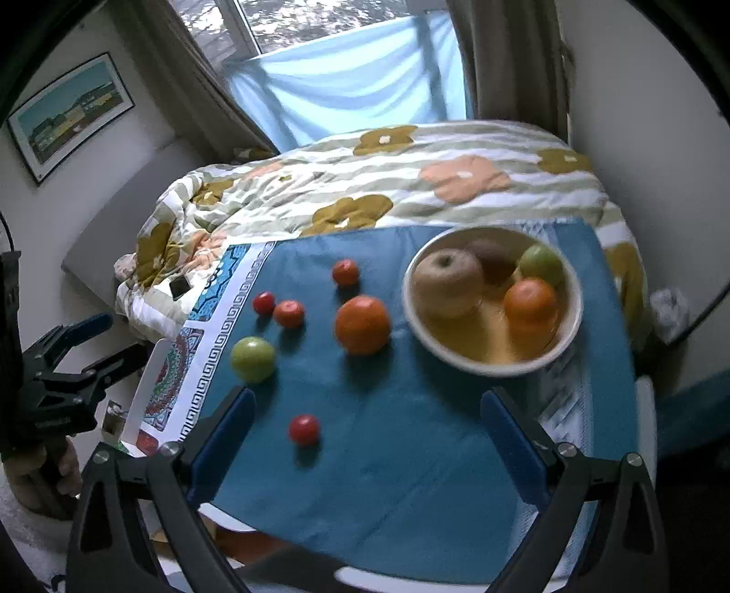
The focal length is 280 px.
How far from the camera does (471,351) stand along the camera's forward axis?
266 mm

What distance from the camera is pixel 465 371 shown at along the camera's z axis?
0.262 metres

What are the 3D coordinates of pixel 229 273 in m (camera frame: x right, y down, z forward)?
(-0.251, -0.071, 0.471)

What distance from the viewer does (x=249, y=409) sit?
0.329 ft

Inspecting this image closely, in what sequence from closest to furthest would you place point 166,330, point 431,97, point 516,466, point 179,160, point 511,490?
point 516,466 → point 511,490 → point 166,330 → point 431,97 → point 179,160

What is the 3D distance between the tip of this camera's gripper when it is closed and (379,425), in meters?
0.146

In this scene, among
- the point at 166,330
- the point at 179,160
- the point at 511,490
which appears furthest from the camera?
the point at 179,160

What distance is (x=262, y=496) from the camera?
23.3 centimetres

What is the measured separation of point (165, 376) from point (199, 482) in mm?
423

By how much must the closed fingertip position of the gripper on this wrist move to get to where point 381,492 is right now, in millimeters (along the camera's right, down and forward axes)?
(13, 128, 85)

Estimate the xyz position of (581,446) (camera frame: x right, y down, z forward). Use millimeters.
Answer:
(202, 126, 179)

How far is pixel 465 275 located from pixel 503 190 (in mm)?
618

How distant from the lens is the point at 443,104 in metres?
1.171

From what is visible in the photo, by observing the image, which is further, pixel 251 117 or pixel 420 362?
pixel 251 117

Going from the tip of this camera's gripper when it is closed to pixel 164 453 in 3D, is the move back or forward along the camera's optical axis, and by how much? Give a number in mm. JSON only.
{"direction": "back", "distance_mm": 71}

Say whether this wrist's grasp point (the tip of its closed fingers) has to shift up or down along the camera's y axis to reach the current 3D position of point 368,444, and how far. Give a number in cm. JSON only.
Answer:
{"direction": "down", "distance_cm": 9.1}

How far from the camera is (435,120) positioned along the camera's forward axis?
49.46 inches

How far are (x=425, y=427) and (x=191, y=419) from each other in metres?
0.309

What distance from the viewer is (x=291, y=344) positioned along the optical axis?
340 millimetres

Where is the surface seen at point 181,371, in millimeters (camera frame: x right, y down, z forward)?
(-291, 96, 366)

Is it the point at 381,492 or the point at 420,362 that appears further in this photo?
the point at 420,362

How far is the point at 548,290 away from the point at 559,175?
2.362ft

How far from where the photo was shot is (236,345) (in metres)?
0.300

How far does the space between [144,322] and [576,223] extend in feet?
4.118

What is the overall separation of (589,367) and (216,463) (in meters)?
0.315

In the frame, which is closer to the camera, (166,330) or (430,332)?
(430,332)

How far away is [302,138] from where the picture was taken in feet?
4.786
